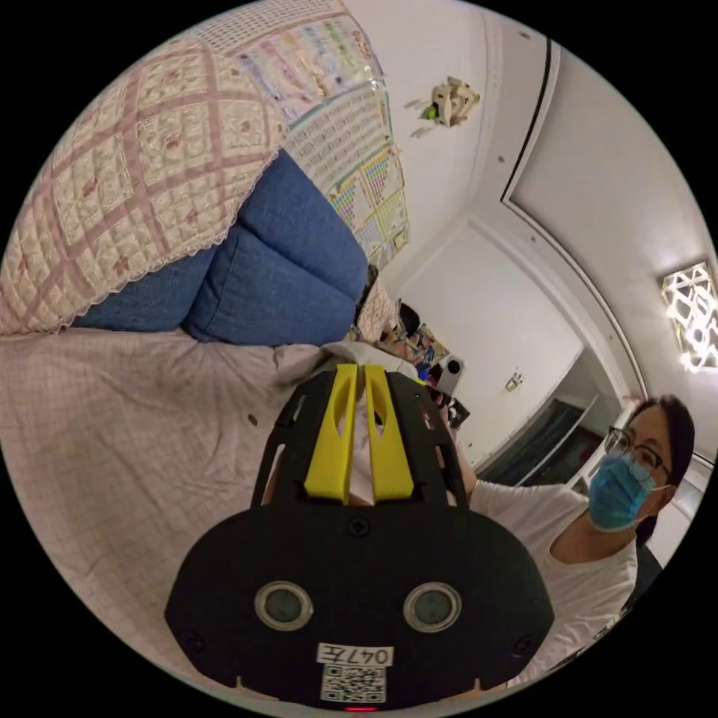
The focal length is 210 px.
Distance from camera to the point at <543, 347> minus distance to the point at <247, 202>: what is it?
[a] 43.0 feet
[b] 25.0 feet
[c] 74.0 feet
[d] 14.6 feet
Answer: [d]
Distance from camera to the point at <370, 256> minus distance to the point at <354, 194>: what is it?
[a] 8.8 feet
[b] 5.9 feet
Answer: [b]
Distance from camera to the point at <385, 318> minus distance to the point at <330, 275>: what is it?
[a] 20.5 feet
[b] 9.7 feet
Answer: [b]
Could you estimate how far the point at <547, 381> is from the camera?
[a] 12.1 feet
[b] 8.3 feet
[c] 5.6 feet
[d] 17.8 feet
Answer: [d]
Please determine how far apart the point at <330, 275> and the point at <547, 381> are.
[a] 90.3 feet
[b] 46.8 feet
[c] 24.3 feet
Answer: [c]
